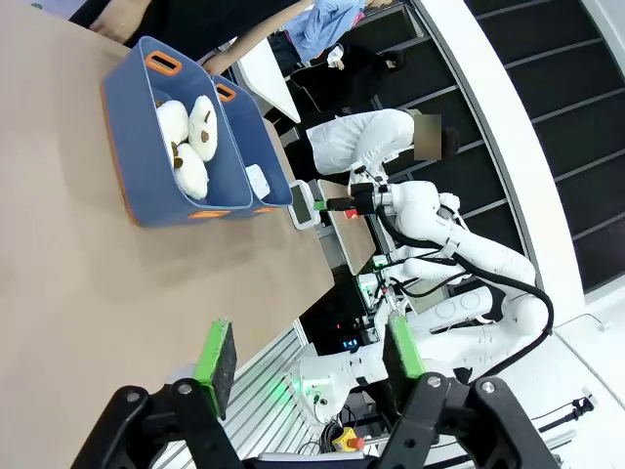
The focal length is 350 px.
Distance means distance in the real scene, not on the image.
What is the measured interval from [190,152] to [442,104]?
4.453 m

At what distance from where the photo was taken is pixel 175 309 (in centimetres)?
44.5

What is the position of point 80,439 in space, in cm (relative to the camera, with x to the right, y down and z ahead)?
(-21.5, 18.5, 24.0)

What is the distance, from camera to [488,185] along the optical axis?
4.043m

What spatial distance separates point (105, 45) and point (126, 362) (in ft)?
1.618

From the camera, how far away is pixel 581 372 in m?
2.344

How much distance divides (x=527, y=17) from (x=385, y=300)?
178.70 inches

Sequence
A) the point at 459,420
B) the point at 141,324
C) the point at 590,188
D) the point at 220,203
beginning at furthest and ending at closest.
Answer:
1. the point at 590,188
2. the point at 220,203
3. the point at 141,324
4. the point at 459,420

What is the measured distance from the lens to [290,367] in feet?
3.136

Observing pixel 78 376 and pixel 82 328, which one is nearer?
pixel 78 376

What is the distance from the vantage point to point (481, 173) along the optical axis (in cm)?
406.8

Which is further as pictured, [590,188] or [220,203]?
[590,188]

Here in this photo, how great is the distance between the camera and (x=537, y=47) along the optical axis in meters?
3.582

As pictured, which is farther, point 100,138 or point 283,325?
point 283,325

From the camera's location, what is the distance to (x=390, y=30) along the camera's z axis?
438.5 centimetres

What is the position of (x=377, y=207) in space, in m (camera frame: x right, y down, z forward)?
(0.174, -0.086, 0.932)

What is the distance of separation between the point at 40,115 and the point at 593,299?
4.998 m

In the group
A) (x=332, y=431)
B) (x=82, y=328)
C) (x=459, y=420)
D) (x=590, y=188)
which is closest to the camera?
(x=459, y=420)

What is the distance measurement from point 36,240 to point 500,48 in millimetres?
5129

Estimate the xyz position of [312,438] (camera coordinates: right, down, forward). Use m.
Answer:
(0.002, 0.559, 0.892)

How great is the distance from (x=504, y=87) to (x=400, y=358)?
478.6 centimetres

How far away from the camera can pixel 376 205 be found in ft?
3.050

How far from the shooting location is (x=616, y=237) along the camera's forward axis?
337.3 centimetres
